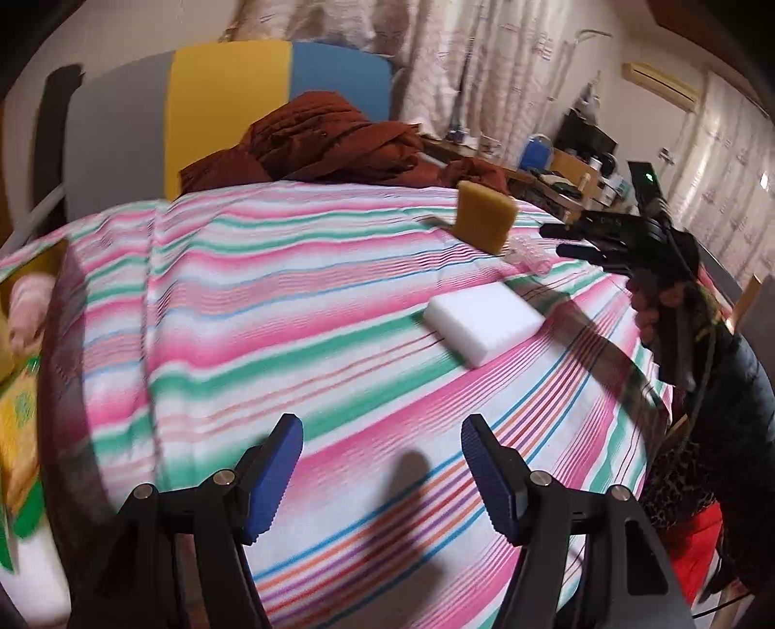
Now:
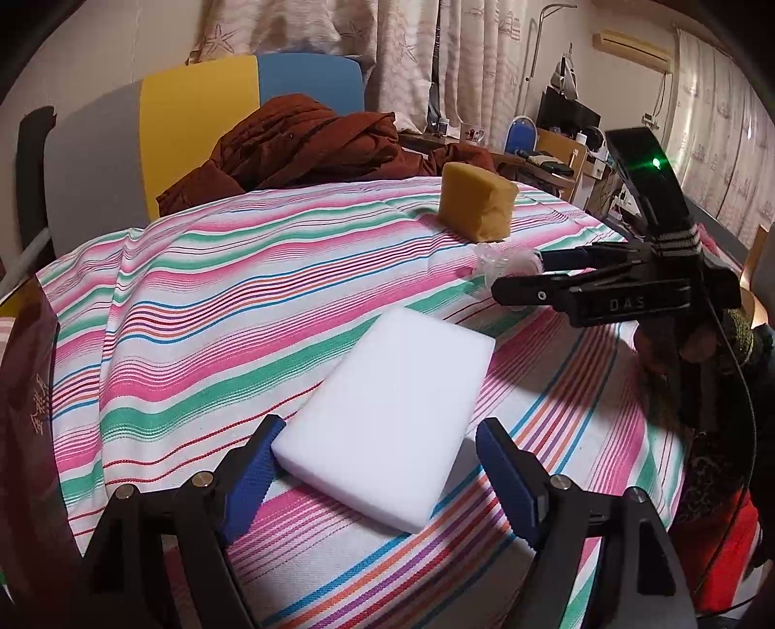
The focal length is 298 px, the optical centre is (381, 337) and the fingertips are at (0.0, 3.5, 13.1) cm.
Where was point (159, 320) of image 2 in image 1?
[201, 295]
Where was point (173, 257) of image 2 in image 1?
[208, 237]
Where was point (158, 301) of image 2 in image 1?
[199, 278]
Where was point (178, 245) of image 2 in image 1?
[212, 226]
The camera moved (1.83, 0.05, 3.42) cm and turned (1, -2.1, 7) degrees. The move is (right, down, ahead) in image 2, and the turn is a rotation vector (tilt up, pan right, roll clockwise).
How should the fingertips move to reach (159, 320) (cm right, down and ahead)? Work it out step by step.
In image 1: (201, 295)
Lens distortion: too large to triangulate
Depth ~ 14.4 cm
Right of the camera ~ -13.4 cm
Down from the camera ~ -1.1 cm
Offset = (right, down, depth) - fingertips = (-13.4, -1.1, 14.4) - (0.0, 3.5, 13.1) = (-13.4, -4.6, 1.3) cm
Between the fingers? no
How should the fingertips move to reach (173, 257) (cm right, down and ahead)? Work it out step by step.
In image 1: (208, 237)
Lens distortion: too large to triangulate
Depth ~ 19.1 cm
Right of the camera ~ -16.8 cm
Down from the camera ~ -6.5 cm
Offset = (right, down, depth) - fingertips = (-16.8, -6.5, 19.1) - (0.0, 3.5, 13.1) = (-16.8, -10.0, 6.0) cm
Between the fingers? no
